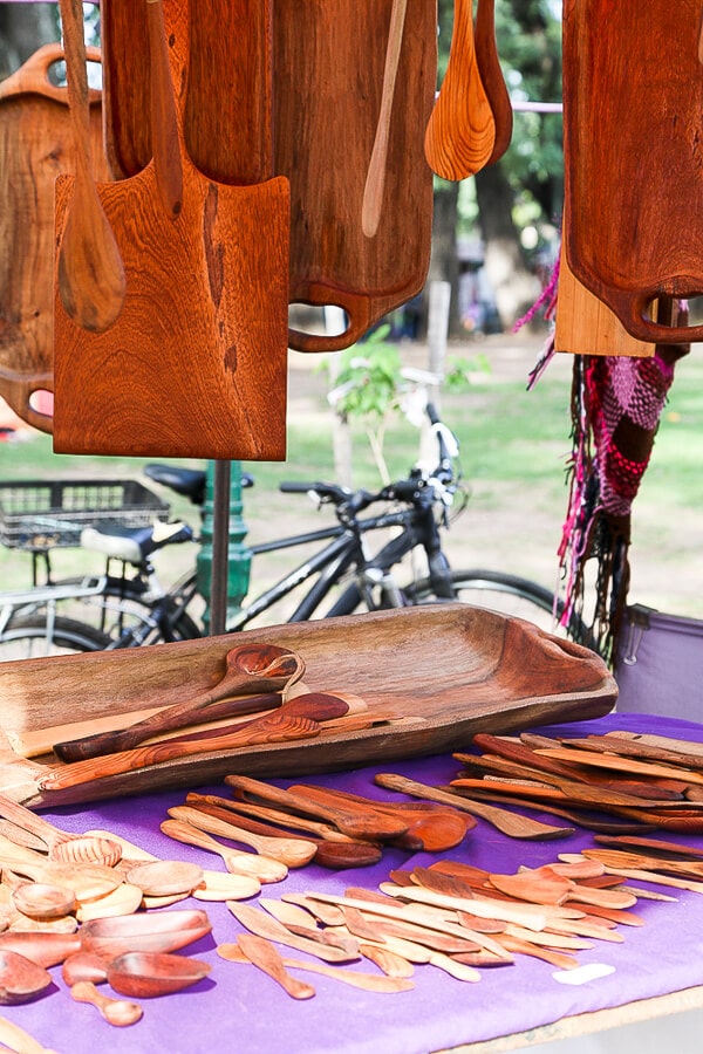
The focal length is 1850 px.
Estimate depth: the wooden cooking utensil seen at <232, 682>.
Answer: about 226.0 cm
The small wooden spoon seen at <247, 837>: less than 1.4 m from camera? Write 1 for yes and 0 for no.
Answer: 0
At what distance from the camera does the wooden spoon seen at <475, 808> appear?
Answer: about 208.5 cm
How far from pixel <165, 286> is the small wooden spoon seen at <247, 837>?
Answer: about 60.2 cm
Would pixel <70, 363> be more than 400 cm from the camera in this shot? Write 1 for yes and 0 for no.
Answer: 0
